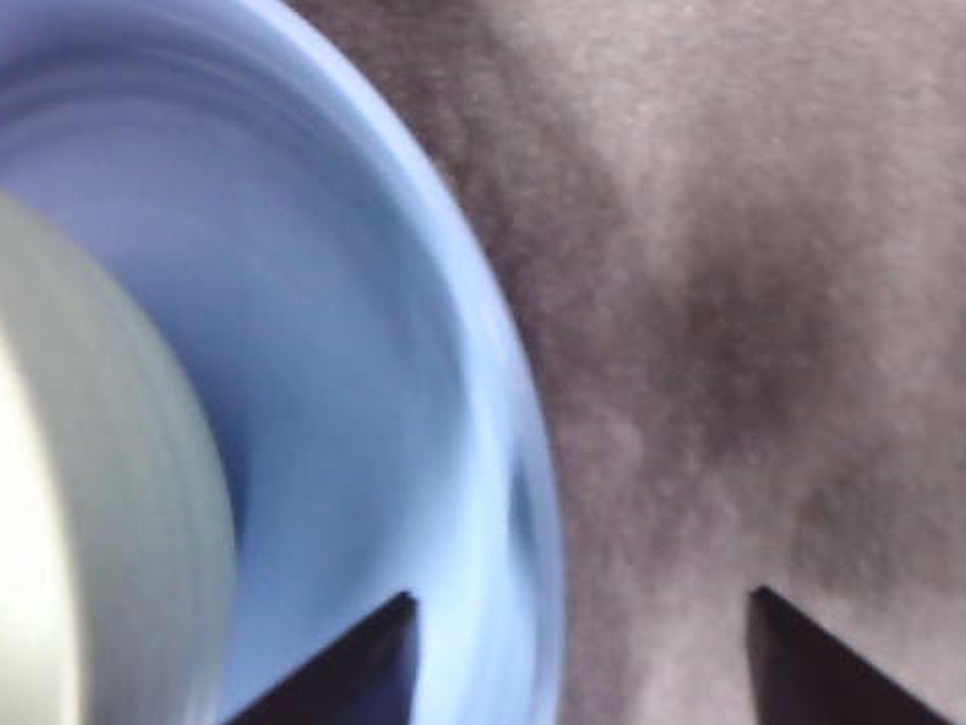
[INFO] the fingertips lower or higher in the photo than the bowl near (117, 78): Lower.
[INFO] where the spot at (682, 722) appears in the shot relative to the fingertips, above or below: Below.
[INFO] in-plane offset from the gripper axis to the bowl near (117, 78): 8.3cm to the left and 6.6cm up.
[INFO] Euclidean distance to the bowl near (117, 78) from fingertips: 12.7cm.
